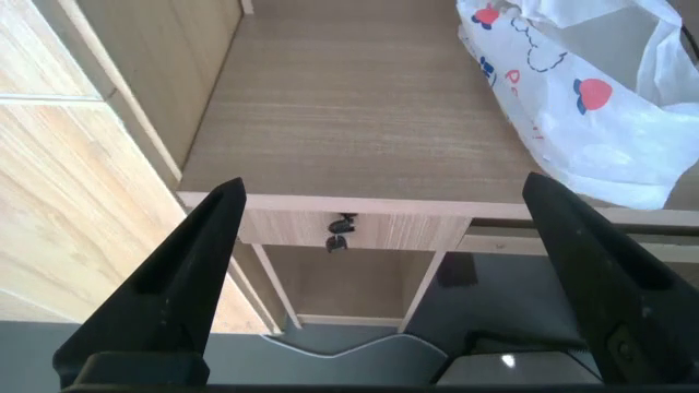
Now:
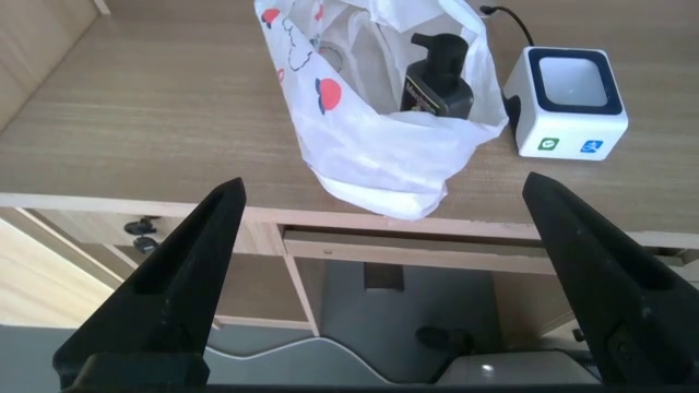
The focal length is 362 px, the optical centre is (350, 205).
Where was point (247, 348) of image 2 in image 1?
[332, 347]
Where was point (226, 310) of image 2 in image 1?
[317, 309]
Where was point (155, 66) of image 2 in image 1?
[321, 65]
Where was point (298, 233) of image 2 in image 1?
[479, 227]
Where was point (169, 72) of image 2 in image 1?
[338, 71]
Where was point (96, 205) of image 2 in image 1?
[315, 203]
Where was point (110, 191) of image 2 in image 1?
[332, 189]
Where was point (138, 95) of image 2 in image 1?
[316, 94]
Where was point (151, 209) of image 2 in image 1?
[371, 206]
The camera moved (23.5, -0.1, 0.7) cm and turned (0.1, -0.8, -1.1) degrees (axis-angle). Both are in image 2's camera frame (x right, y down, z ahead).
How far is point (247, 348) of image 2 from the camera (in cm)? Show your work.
Same point in image 1: (332, 347)
Lens distortion: small
Without the rotation = (332, 347) rotated by (-0.1, 0.8, 1.1) degrees = (334, 347)
Parallax in x = 334 - 247 = 87 px
Pixels from centre = 334 - 350 = -16 px
Depth = (focal length × move right - pixels from centre × move ahead) / parallax = (362 × 23.5 - (-16) × 0.7) / 87 = (8507 - (-11.2)) / 87 = 8518.2 / 87 = 97.9 cm
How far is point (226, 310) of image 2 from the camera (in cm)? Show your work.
Same point in image 1: (317, 309)
Lens distortion: small
Without the rotation = (317, 309) rotated by (-0.1, 0.8, 1.1) degrees = (320, 309)
Parallax in x = 320 - 226 = 94 px
Pixels from centre = 320 - 350 = -30 px
Depth = (focal length × move right - pixels from centre × move ahead) / parallax = (362 × 23.5 - (-30) × 0.7) / 94 = (8507 - (-21)) / 94 = 8528 / 94 = 90.7 cm
